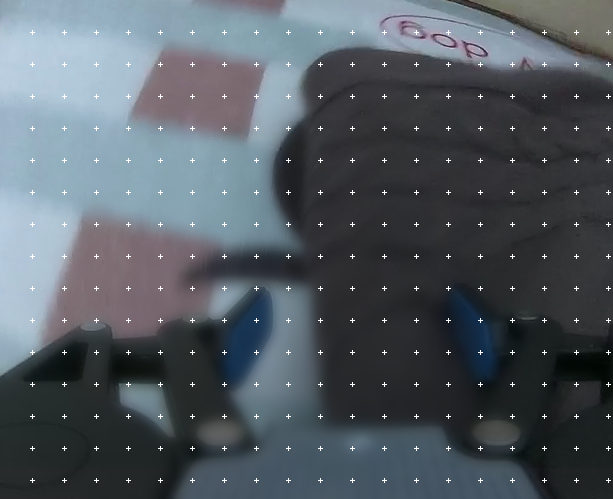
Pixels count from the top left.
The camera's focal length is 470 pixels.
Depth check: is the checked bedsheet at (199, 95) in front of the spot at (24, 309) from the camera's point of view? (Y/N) N
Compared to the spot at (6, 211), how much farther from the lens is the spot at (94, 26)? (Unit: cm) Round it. 8 cm
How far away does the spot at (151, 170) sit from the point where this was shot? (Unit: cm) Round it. 24 cm
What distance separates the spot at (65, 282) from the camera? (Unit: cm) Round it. 19 cm
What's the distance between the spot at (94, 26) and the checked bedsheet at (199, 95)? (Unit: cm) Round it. 11 cm
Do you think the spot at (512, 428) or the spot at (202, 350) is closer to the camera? the spot at (512, 428)
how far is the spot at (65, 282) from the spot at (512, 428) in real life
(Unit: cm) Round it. 19 cm
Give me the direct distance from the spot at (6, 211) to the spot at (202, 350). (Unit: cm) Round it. 18 cm
